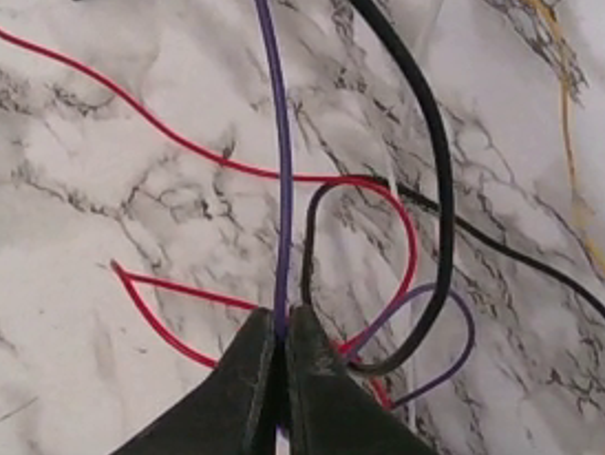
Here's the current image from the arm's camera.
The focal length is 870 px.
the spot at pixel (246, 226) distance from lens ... 0.27 m
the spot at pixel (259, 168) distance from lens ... 0.28 m
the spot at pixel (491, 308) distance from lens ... 0.29 m
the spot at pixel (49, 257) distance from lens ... 0.26 m
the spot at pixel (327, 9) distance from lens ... 0.31 m
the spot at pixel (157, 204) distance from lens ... 0.27 m
